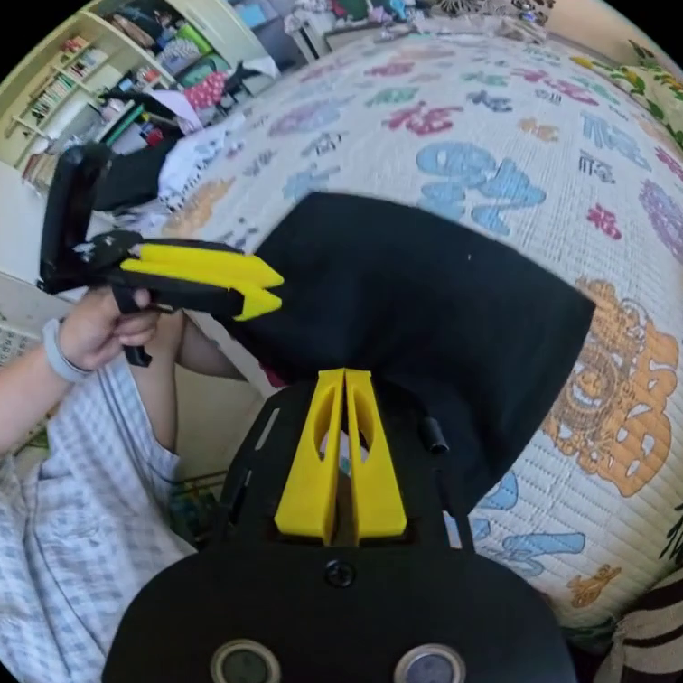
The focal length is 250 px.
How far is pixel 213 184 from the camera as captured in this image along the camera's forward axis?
17.16 inches

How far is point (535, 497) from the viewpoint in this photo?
0.431 ft

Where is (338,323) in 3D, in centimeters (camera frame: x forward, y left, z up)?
(21.7, 0.3, 1.5)

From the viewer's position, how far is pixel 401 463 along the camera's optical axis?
6.9 cm

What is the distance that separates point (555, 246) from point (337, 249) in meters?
0.209

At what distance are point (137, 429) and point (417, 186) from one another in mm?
450

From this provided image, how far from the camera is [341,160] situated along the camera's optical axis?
310mm

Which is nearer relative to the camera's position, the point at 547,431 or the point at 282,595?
the point at 282,595

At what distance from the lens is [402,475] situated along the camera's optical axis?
66mm

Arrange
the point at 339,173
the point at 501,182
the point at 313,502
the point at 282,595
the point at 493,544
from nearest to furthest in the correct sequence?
the point at 282,595
the point at 313,502
the point at 493,544
the point at 501,182
the point at 339,173

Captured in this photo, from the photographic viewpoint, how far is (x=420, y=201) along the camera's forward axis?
9.53 inches

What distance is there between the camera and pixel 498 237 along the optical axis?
0.663 feet

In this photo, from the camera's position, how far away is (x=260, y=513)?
0.055m

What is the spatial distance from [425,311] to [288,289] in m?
0.133

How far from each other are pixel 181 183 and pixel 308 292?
49.7 centimetres

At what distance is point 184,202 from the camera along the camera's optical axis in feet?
1.523

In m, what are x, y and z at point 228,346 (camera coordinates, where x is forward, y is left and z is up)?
(0.311, 0.146, -0.003)

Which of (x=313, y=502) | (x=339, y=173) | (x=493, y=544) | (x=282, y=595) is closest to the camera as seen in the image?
(x=282, y=595)

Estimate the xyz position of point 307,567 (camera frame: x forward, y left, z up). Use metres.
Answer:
(0.039, 0.007, -0.046)

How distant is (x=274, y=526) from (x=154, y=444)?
13.32 inches

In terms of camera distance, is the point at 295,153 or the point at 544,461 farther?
the point at 295,153

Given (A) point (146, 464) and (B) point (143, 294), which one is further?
(A) point (146, 464)

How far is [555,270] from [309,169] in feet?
1.088
